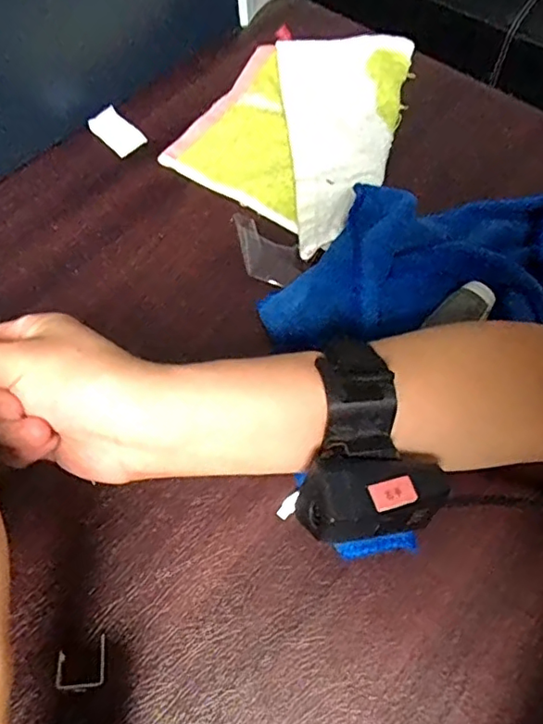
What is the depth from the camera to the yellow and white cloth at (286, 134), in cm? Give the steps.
Opposite edges: (403, 37), (257, 214)
Real size across the line of sight ≈ 19.9 cm
Apparent size = √((403 - 257)² + (214 - 37)²) = 229 px
Focal length ≈ 580 px
Distance from the camera = focal length · real size / apparent size = 580 · 19.9 / 229 = 50.4 cm
